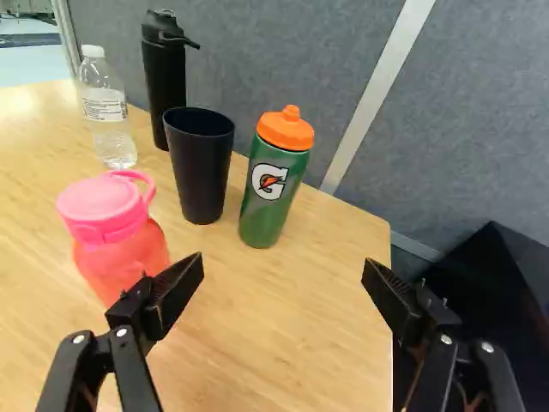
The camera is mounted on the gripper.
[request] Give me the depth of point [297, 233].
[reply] approximately 41.5 centimetres
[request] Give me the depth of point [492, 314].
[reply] approximately 34.3 centimetres
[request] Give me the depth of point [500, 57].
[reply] approximately 31.3 centimetres
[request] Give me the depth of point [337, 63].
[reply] approximately 40.5 centimetres
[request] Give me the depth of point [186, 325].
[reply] approximately 25.8 centimetres
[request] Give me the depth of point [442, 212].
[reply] approximately 49.1 centimetres
